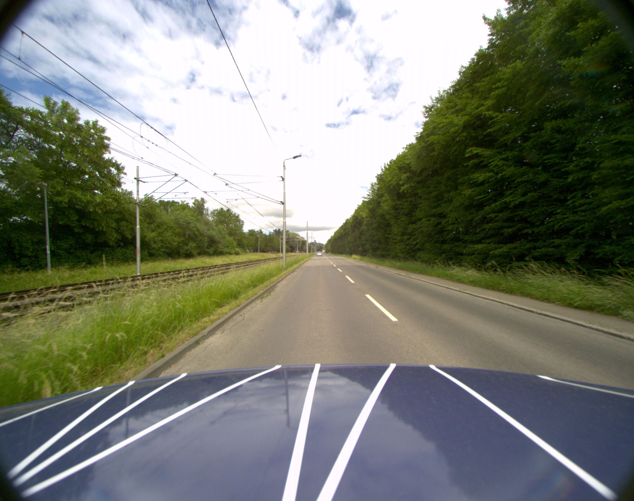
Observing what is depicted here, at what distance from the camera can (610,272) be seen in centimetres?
785

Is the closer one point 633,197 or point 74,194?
point 633,197

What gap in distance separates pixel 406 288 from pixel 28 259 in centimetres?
2536

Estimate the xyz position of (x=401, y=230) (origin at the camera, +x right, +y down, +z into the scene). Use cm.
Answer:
(841, -233, 2263)

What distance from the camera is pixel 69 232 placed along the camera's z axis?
60.5 feet

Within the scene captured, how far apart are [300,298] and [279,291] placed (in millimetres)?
1799

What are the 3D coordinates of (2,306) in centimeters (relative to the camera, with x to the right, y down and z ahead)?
(-1030, 173, 725)

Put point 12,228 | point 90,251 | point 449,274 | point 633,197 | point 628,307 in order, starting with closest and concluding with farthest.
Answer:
point 628,307
point 633,197
point 449,274
point 12,228
point 90,251

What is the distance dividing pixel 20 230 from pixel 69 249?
2.85 m

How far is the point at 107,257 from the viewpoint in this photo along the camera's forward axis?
2166cm

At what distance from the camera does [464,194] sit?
12682 mm

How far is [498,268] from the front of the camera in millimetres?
11305

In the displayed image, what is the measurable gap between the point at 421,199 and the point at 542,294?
556 inches

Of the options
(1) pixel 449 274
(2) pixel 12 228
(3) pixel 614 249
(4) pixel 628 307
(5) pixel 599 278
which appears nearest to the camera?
(4) pixel 628 307

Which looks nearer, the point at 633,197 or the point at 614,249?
the point at 633,197

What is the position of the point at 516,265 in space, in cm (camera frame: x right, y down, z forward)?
(976, 61, 1094)

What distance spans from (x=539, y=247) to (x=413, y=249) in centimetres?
1270

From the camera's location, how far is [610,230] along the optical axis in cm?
746

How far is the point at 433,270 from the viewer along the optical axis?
15.4 metres

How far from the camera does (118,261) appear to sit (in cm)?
2278

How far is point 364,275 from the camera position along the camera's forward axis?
1531 cm

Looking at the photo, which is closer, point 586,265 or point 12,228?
point 586,265

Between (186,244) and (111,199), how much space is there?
17324mm
